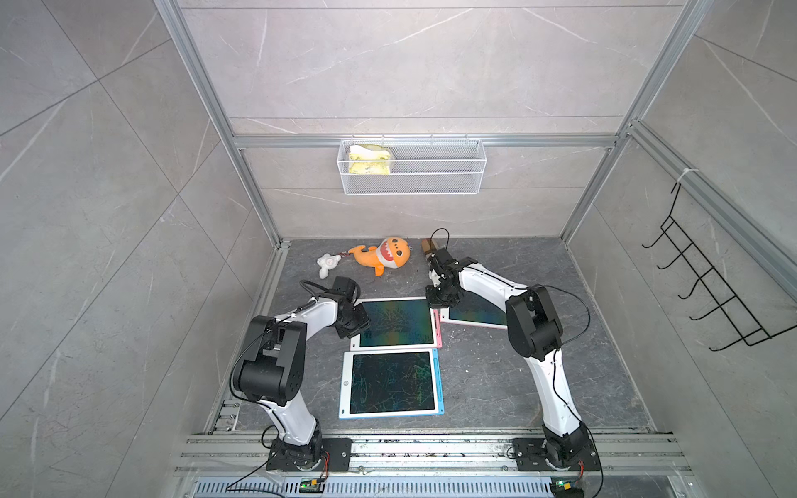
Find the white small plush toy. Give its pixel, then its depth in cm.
(326, 262), 110.0 cm
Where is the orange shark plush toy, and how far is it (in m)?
(391, 252), 1.070 m
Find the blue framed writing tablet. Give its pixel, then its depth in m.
(378, 383), 0.860 m
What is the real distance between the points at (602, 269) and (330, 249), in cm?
101.7
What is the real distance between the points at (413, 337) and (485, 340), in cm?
22.7
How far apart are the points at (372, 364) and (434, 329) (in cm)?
22.2
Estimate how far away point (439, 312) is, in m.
1.01
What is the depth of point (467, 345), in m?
0.94
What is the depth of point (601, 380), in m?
0.87
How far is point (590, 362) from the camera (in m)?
0.91
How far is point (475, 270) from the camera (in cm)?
73.8
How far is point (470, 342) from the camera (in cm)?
94.9
